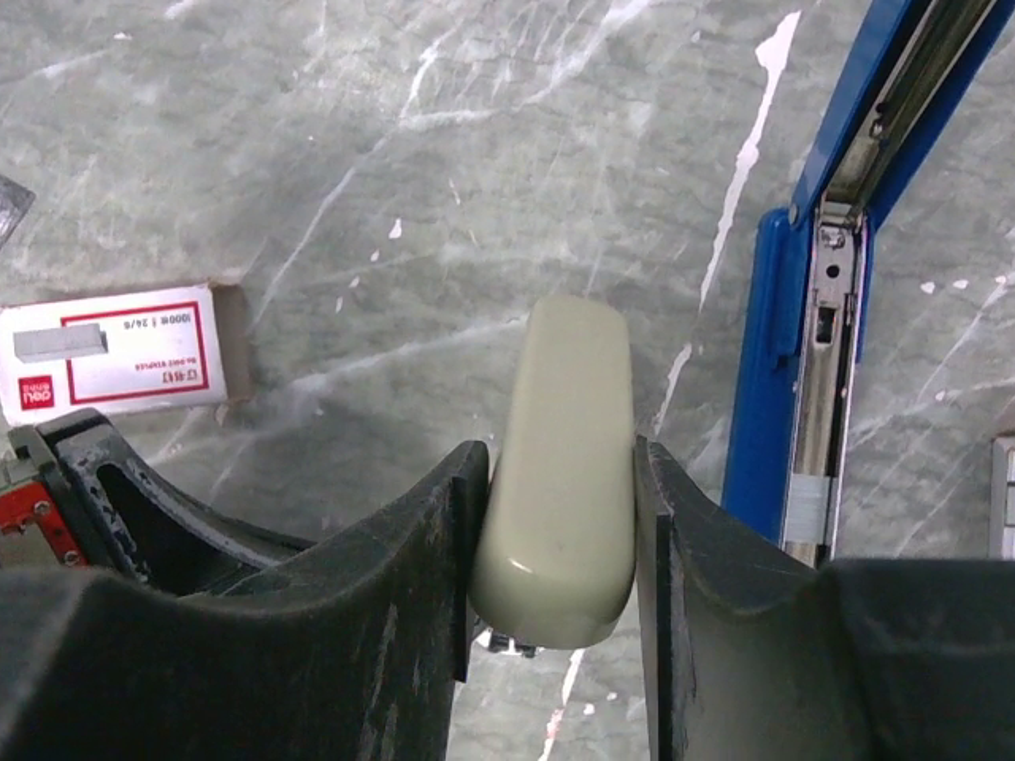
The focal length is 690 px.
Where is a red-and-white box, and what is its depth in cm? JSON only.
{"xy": [129, 352], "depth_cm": 20.7}
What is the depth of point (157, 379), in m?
0.207
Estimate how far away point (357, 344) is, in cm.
22.3
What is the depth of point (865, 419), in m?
0.224
